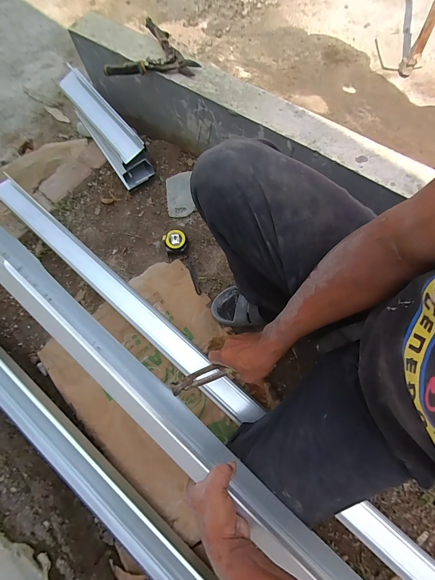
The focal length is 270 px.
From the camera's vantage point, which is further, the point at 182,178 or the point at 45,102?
the point at 45,102

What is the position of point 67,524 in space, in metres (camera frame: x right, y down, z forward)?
(-0.305, 0.476, 0.557)

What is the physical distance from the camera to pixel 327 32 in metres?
1.35

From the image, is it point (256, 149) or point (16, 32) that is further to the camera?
point (16, 32)

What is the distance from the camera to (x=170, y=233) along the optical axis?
0.78 meters

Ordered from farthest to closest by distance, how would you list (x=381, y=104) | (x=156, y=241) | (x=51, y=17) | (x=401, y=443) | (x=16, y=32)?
(x=51, y=17)
(x=16, y=32)
(x=381, y=104)
(x=156, y=241)
(x=401, y=443)

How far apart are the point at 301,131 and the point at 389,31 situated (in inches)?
48.26

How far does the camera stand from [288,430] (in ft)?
1.52

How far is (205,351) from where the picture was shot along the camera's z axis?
2.360 feet

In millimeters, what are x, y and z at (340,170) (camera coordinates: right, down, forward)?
(263, -254, 582)

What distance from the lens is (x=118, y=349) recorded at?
0.50 metres

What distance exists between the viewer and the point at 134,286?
0.78 m

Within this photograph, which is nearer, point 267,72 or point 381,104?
point 381,104

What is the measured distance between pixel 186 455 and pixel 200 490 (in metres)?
0.05

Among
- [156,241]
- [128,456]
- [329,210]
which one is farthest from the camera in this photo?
[156,241]

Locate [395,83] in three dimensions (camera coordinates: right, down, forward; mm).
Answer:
(762, -886, 1174)

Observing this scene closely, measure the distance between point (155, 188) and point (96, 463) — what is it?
2.481 ft

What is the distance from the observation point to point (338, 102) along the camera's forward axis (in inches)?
45.52

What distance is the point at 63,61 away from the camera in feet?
4.64

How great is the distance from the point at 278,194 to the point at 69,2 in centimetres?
221.1

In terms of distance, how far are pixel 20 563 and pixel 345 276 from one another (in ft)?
2.25

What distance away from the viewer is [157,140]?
0.93 metres

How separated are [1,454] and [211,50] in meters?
1.77
